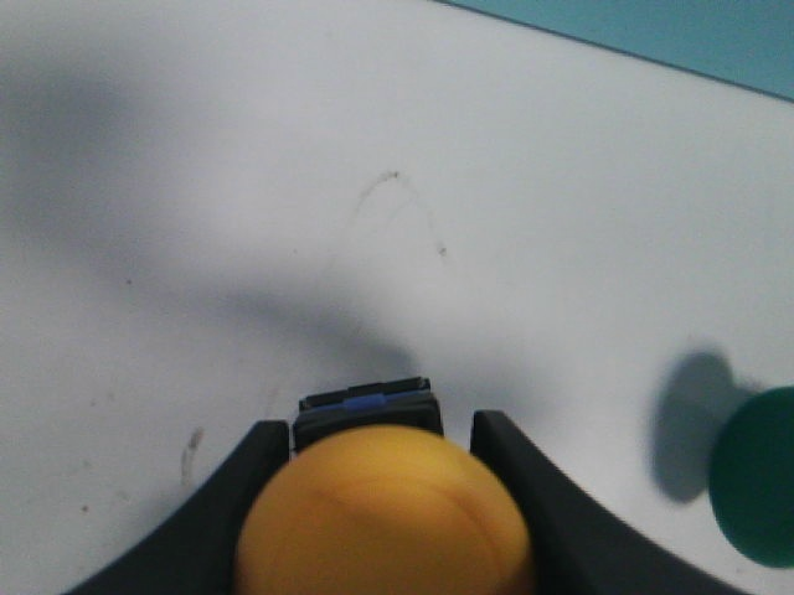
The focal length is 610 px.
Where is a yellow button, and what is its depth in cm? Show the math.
Location: (386, 513)
Opposite edges: (251, 510), (519, 510)
Size in pixels = 519 - 251 = 268 px
Physical size ≈ 3.3 cm
Distance = focal length × physical size / size in pixels = 610 × 3.3 / 268 = 7.5 cm
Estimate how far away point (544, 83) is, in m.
0.160
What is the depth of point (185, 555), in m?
0.065
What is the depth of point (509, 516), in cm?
7.3
